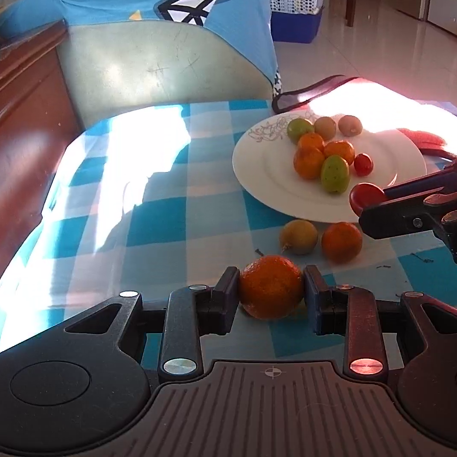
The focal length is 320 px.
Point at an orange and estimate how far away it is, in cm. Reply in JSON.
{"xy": [271, 286], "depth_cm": 13.3}
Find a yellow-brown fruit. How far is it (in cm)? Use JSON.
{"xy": [299, 237], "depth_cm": 24.3}
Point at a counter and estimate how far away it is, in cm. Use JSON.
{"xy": [171, 226], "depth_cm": 27.8}
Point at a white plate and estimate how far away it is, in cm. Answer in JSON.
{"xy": [256, 175], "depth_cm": 31.1}
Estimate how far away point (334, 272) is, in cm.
23.8
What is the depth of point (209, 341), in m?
0.200
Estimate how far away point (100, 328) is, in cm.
7.5
